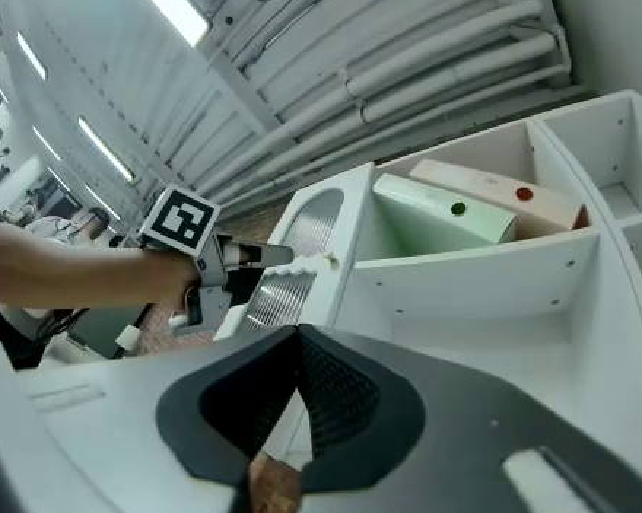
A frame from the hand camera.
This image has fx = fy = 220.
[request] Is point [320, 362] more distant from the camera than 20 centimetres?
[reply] no
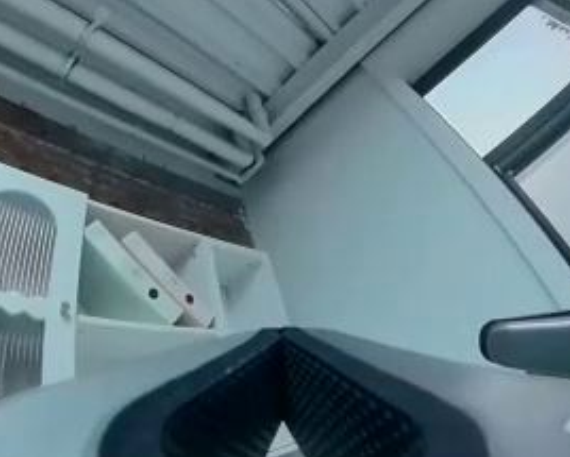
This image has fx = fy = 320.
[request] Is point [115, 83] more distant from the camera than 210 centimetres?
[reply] no
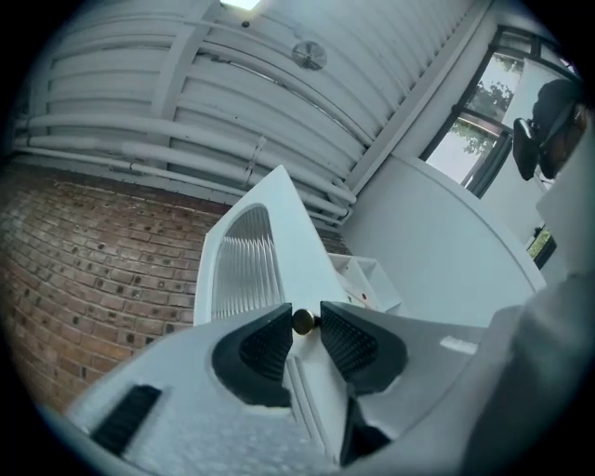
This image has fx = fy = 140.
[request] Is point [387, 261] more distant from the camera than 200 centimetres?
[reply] no
